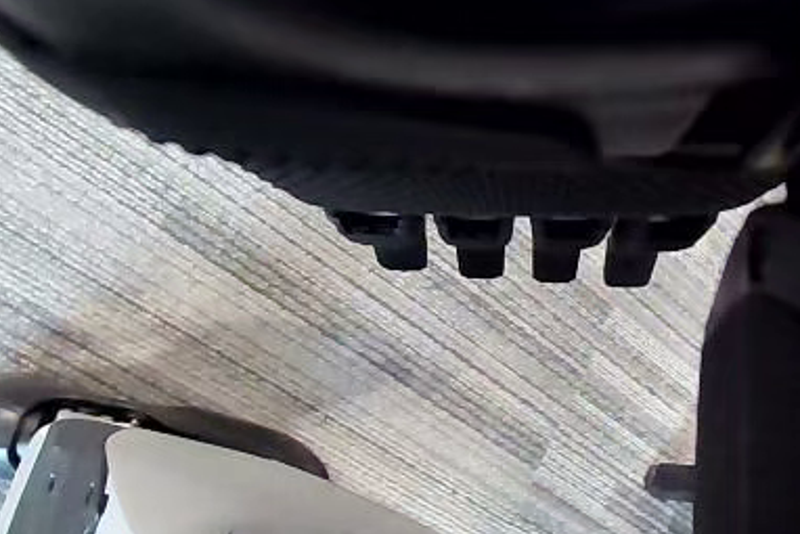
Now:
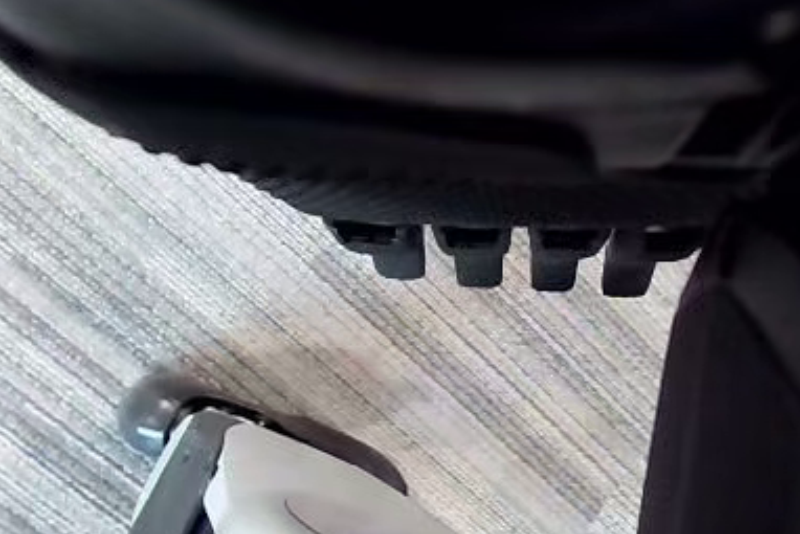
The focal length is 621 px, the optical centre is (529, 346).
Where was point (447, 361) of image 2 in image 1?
[349, 318]
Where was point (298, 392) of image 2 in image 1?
[175, 380]
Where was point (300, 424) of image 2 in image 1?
[184, 416]
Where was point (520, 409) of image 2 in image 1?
[442, 361]
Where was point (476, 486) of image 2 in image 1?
[405, 453]
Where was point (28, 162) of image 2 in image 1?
out of view
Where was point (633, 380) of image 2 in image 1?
[560, 312]
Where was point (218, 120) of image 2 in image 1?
on the gripper
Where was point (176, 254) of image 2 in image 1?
out of view
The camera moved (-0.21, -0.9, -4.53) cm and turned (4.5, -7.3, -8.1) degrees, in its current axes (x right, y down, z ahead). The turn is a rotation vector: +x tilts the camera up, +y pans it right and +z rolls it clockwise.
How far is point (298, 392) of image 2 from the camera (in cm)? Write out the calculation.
Match in image 1: (175, 380)
Lens distortion: small
Corrected for the turn = (175, 380) rotated by (-4.5, 7.3, 8.1) degrees = (267, 383)
Parallax in x = 267 − 298 = -31 px
Pixels from centre = 267 − 529 = -262 px
Depth = (focal length × move right − pixels from centre × move ahead) / parallax = (621 × (-0.21) − (-262) × (-4.53)) / (-31) = (-130.41 − 1186.86) / (-31) = -1317.27 / (-31) = 42.5 cm
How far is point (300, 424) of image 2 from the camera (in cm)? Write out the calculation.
Match in image 1: (184, 416)
Lens distortion: small
Corrected for the turn = (184, 416) rotated by (-4.5, 7.3, 8.1) degrees = (269, 418)
Parallax in x = 269 − 300 = -31 px
Pixels from centre = 269 − 529 = -260 px
Depth = (focal length × move right − pixels from centre × move ahead) / parallax = (621 × (-0.21) − (-260) × (-4.53)) / (-31) = (-130.41 − 1177.8) / (-31) = -1308.21 / (-31) = 42.2 cm
